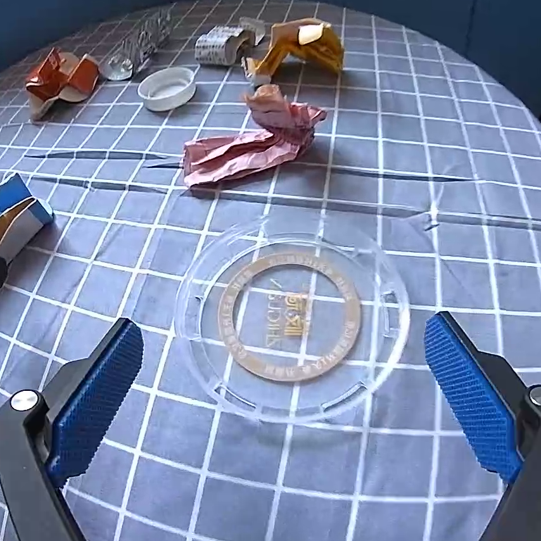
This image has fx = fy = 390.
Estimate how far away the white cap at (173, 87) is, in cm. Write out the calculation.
Physical size ~ 4.1 cm
Edge pixels: (140, 99), (195, 80)
Size in the image = sqrt((195 - 140)**2 + (99 - 80)**2) = 58 px
Depth = focal length * physical size / size in the image = 390 * 4.1 / 58 = 27.6 cm
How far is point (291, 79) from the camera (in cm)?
26.2
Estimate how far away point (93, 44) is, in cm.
34.2
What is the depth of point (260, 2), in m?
0.366
